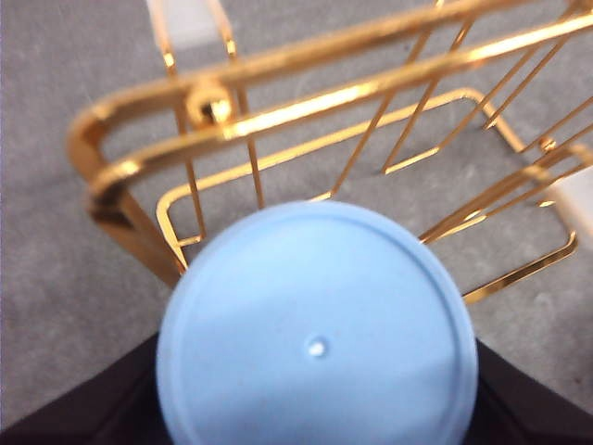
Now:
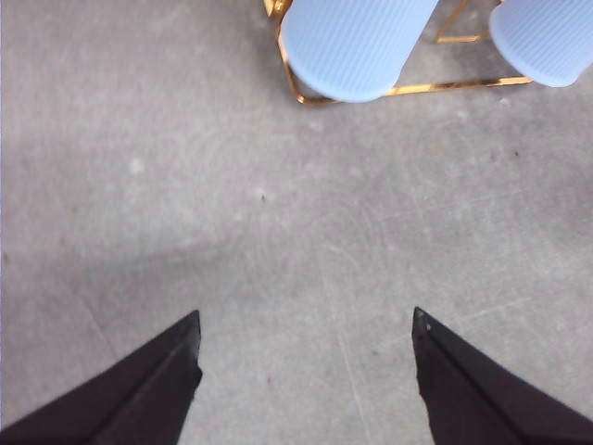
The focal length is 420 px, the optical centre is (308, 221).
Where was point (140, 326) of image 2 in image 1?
out of view
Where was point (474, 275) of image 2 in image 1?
out of view
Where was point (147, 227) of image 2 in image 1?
out of view
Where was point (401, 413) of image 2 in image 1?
out of view
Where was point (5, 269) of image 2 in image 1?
out of view
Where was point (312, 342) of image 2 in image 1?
out of view
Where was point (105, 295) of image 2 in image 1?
out of view
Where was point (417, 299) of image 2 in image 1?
out of view
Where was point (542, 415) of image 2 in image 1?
on the gripper
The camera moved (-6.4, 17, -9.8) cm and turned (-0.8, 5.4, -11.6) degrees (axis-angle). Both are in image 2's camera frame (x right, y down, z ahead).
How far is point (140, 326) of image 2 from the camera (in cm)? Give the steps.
In image 1: out of view, so can't triangulate
Depth ≈ 23.9 cm
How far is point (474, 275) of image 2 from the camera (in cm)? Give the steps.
In image 1: out of view, so can't triangulate
Depth ≈ 30.8 cm
